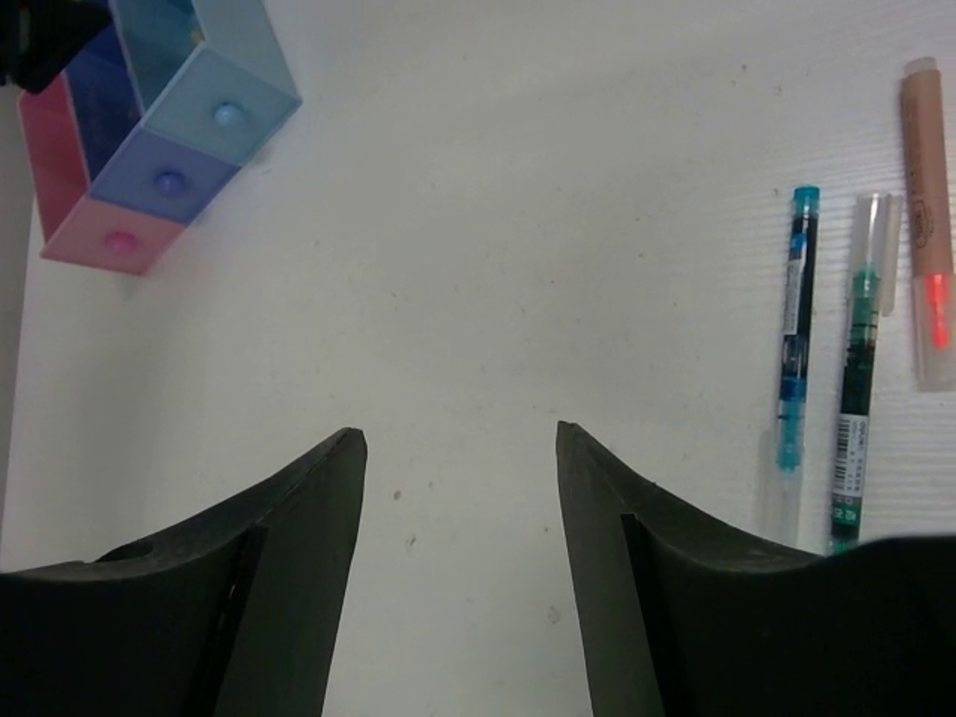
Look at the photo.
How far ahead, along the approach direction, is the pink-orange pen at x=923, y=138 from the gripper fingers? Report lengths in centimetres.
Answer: Roughly 11.5cm
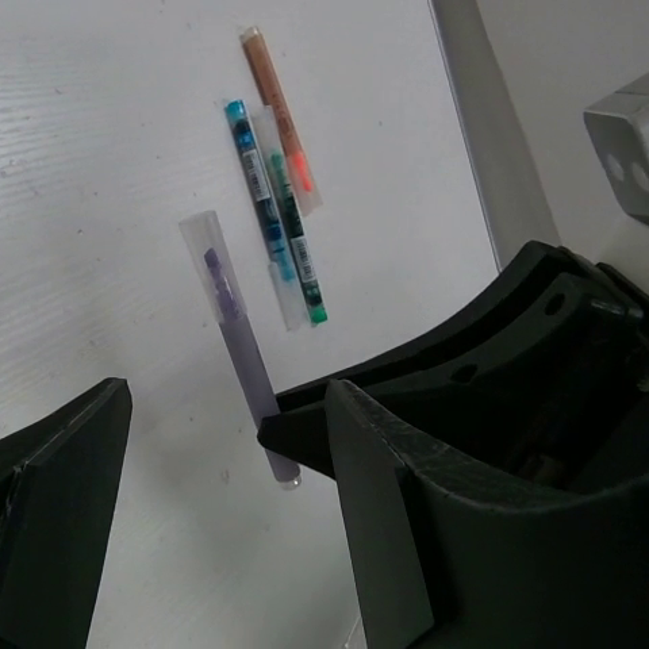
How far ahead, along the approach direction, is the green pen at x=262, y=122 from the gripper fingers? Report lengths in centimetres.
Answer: Roughly 23.1cm
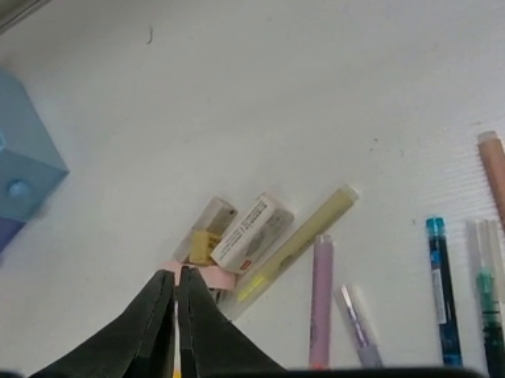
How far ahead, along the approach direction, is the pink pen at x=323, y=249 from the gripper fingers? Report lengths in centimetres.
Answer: Roughly 11.2cm
